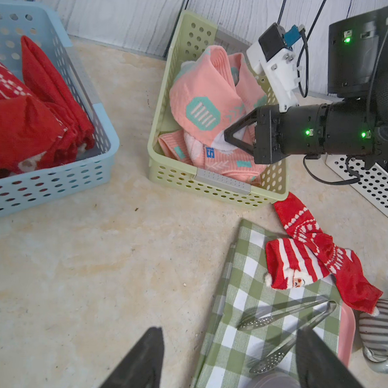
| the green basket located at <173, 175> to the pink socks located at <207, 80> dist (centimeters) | 13 |
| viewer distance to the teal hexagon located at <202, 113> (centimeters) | 32 |
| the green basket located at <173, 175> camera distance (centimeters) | 31 |
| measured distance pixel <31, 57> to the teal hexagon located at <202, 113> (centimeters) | 20 |
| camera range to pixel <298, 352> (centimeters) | 8 |
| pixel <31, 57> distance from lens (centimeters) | 29 |
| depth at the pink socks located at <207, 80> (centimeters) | 30 |
